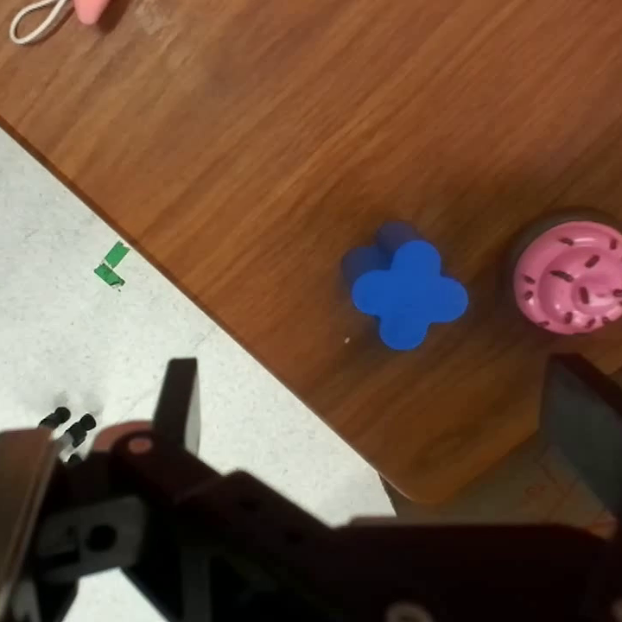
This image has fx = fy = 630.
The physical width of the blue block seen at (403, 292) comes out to 0.034 m.
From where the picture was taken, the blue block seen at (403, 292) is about 0.234 m away.
